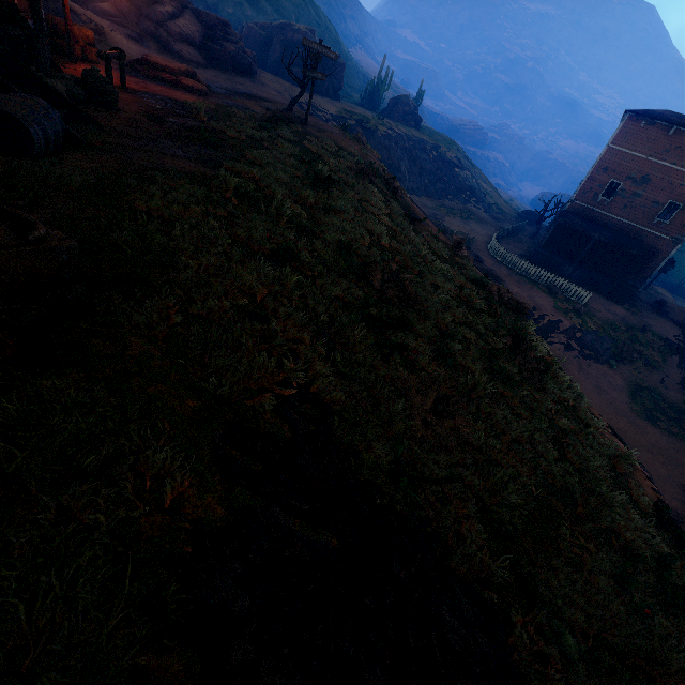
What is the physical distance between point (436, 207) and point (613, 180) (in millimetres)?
15006

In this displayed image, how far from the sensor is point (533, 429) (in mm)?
5996

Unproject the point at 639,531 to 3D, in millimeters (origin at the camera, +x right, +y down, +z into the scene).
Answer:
(4532, 2883, 5227)

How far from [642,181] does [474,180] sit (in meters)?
21.7

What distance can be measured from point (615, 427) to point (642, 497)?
13.2m

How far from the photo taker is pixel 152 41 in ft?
73.0

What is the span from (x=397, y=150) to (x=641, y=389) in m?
30.7

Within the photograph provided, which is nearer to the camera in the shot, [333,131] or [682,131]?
[333,131]

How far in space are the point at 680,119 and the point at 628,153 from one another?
312cm

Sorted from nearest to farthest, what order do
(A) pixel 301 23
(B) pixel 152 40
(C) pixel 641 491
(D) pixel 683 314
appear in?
(C) pixel 641 491
(B) pixel 152 40
(D) pixel 683 314
(A) pixel 301 23

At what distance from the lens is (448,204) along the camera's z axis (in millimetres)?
39344

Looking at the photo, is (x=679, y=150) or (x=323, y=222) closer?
(x=323, y=222)

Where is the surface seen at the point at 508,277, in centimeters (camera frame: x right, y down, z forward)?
(1194, -464, 2456)

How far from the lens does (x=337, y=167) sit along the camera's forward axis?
11656 millimetres

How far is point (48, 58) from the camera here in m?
7.90

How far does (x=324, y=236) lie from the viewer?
6.96 metres

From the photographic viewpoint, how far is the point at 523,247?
109ft

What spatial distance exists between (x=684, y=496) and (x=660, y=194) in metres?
21.5

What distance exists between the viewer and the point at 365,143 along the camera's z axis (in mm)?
19828

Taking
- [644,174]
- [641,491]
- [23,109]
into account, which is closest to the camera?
[23,109]

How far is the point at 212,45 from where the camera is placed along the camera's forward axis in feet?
78.1

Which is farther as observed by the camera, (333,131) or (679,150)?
(679,150)

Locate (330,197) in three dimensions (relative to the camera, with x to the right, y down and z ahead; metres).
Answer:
(-0.33, -3.91, 9.24)
